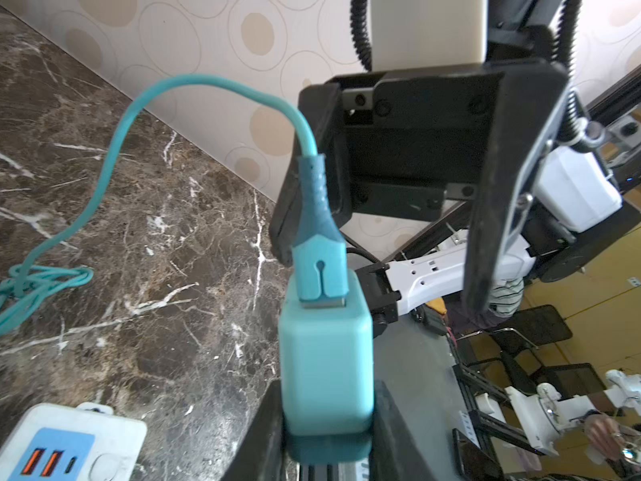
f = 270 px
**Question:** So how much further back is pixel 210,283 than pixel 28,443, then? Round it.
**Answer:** Approx. 19 cm

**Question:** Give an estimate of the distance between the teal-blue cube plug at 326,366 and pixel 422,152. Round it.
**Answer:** Approx. 11 cm

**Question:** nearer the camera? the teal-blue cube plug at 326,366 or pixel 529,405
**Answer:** The teal-blue cube plug at 326,366

